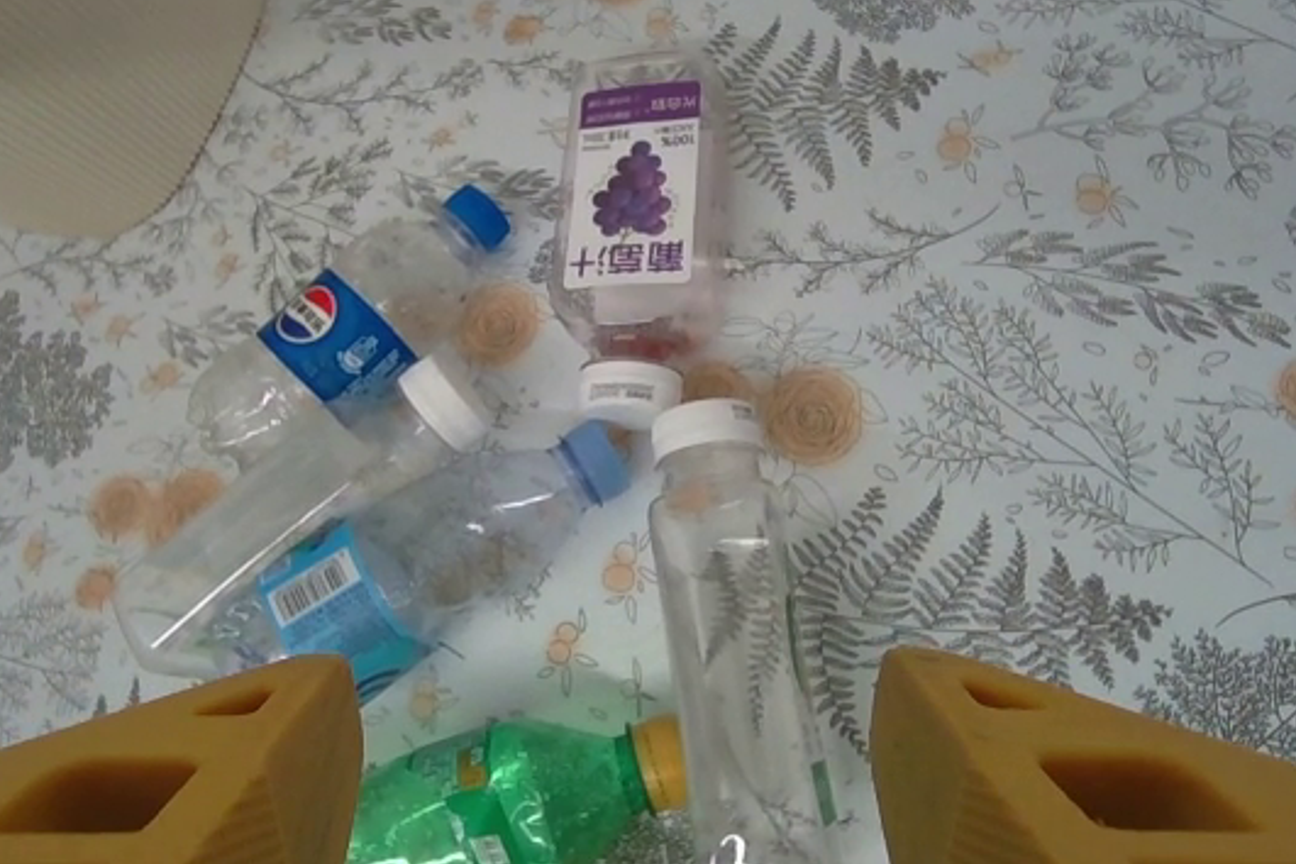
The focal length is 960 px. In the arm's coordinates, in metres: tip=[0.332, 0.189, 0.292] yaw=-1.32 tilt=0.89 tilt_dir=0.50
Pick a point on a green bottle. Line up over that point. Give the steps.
Green bottle: pixel (474, 828)
Going straight down, the gripper lands at: (849, 734)
Error right in the image ≈ -0.116 m
Error up in the image ≈ -0.027 m
Image right, in the arm's axes = (cos(yaw), sin(yaw)) = (cos(-1.32), sin(-1.32)) = (0.248, -0.969)
Image up, in the arm's axes = (-sin(yaw), cos(yaw)) = (0.969, 0.248)
Move = error right * image right + error up * image up = -0.116 * (0.248, -0.969) + (-0.027) * (0.969, 0.248) = (-0.055, 0.106) m
Target = tip + move = (0.332, 0.189) + (-0.055, 0.106) = (0.277, 0.295) m
Length of the move = sqrt((-0.055)^2 + 0.106^2) = 0.119 m
Lined up to begin with (within 0.02 m)? 0.119 >= 0.02, so no
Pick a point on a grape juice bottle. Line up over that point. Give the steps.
Grape juice bottle: pixel (643, 223)
Going straight down, the gripper lands at: (849, 734)
Error right in the image ≈ -0.058 m
Error up in the image ≈ 0.190 m
Image right, in the arm's axes = (cos(yaw), sin(yaw)) = (cos(-1.32), sin(-1.32)) = (0.248, -0.969)
Image up, in the arm's axes = (-sin(yaw), cos(yaw)) = (0.969, 0.248)
Move = error right * image right + error up * image up = -0.058 * (0.248, -0.969) + 0.190 * (0.969, 0.248) = (0.170, 0.103) m
Target = tip + move = (0.332, 0.189) + (0.170, 0.103) = (0.502, 0.292) m
Length of the move = sqrt(0.170^2 + 0.103^2) = 0.199 m
Lined up to begin with (within 0.02 m)? 0.199 >= 0.02, so no
